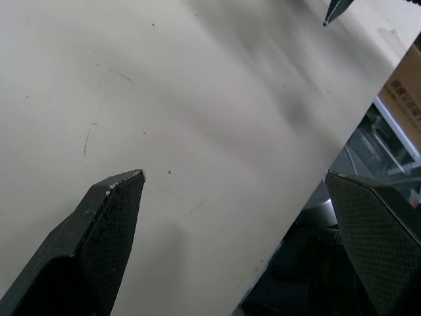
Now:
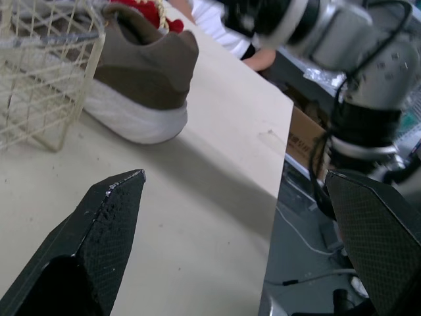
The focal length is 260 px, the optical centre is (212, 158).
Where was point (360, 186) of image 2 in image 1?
on the gripper
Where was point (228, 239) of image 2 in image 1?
[333, 83]
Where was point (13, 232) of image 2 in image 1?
out of view
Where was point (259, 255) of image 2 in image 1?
[357, 109]
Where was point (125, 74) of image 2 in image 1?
out of view
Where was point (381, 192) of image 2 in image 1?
on the gripper
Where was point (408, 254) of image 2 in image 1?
on the gripper
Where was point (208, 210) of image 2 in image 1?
[321, 55]
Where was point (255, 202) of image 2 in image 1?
[363, 74]
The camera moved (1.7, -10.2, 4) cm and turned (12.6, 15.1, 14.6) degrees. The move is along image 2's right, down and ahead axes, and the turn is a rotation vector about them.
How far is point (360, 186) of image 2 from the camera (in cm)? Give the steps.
In image 1: it moves with the camera, so can't triangulate
Depth ≈ 8.0 cm
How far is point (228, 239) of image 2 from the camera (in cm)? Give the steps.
In image 1: (333, 83)
Lens distortion: small
With the camera's turn undone = (333, 83) rotated by (-12.6, -15.1, -14.6) degrees = (241, 128)
Disparity in y = 128 - 239 = -111 px
Pixels from centre = 128 - 158 = -30 px
Depth = (focal length * move down - pixels from centre * move ahead) / disparity = (260 * (-10.2) - (-30) * 4) / (-111) = (-2652 - (-120)) / (-111) = -2532 / (-111) = 22.8 cm
